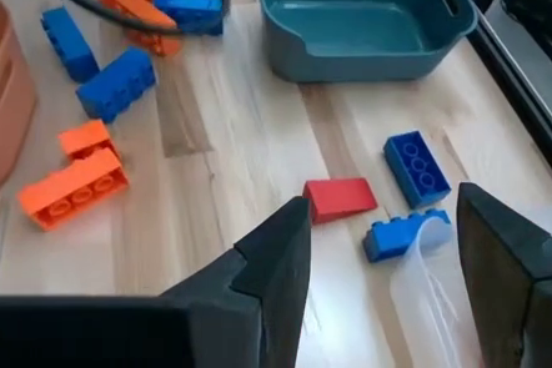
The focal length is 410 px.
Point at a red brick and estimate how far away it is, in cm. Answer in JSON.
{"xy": [341, 198], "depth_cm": 32.9}
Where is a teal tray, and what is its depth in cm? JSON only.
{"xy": [352, 10], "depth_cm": 48.0}
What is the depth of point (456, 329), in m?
0.303
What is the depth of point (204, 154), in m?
0.347
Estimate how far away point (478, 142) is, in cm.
40.7
